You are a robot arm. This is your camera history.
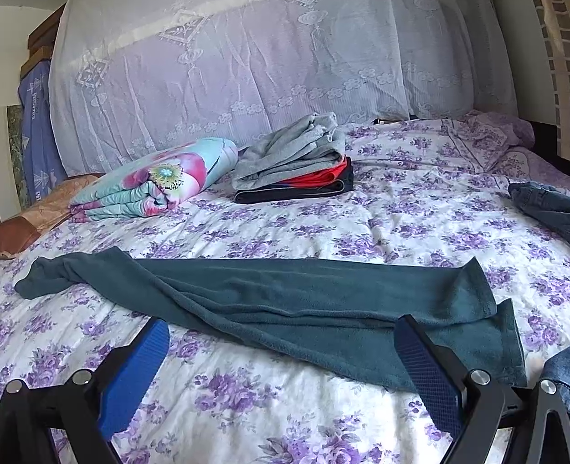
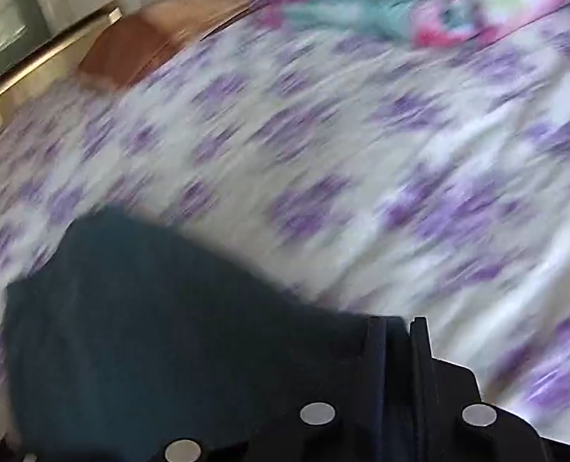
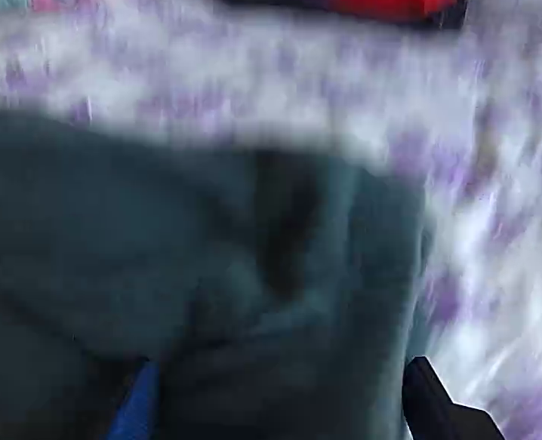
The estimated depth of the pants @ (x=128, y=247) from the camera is 15.7 cm.
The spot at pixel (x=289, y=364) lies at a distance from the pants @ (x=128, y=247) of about 7.1 cm.
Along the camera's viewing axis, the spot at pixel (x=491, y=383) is 13.5 cm out.
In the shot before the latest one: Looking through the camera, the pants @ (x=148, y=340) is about 19.1 cm away.
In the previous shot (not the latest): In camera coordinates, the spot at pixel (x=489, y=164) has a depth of 22.6 cm.
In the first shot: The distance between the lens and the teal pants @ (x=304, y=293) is 27.2 cm.
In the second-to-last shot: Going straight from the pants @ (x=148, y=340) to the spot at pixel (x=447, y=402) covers 14.8 cm.
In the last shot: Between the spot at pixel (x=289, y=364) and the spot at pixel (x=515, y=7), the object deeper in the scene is the spot at pixel (x=515, y=7).
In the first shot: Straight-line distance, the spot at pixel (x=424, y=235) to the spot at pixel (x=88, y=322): 46.3 cm.
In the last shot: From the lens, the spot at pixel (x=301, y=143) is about 24.1 cm away.
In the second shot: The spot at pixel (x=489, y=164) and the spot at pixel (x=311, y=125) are 13.5 cm apart.
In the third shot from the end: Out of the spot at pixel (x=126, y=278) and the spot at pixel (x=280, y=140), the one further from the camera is the spot at pixel (x=280, y=140).
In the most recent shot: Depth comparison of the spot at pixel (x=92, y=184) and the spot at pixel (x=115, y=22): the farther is the spot at pixel (x=115, y=22).
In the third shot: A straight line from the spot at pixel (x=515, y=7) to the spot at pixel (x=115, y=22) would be 47.8 cm long.
